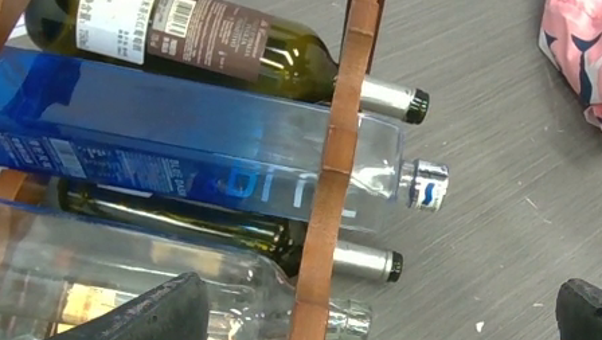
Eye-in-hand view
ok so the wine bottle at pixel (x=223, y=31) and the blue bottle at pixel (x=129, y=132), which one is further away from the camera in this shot Of the wine bottle at pixel (x=223, y=31) and the blue bottle at pixel (x=129, y=132), the one with the larger depth is the wine bottle.
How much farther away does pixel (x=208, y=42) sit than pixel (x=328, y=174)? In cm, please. The extra depth of pixel (x=208, y=42) over pixel (x=328, y=174) is 14.1 centimeters.
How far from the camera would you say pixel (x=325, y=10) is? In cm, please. In camera coordinates, pixel (x=325, y=10) has a depth of 71.6 centimeters.
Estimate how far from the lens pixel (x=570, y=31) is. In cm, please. Relative to the camera, pixel (x=570, y=31) sits at a depth of 64.2 centimeters.
